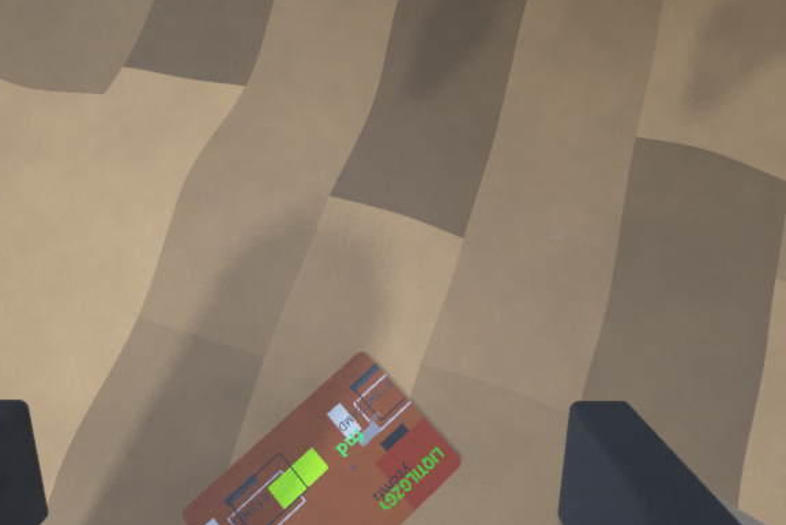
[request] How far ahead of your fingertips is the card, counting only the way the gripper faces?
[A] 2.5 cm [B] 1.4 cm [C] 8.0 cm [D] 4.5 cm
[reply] C
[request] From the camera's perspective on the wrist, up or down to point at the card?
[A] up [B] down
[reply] B
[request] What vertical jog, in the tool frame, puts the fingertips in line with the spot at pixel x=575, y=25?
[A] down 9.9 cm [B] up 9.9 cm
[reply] B
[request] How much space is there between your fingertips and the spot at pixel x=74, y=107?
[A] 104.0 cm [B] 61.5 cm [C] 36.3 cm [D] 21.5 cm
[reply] D
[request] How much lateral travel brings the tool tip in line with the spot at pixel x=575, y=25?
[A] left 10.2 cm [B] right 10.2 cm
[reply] B
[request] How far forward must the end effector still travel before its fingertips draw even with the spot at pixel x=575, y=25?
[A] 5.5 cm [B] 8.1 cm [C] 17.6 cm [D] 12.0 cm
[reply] C
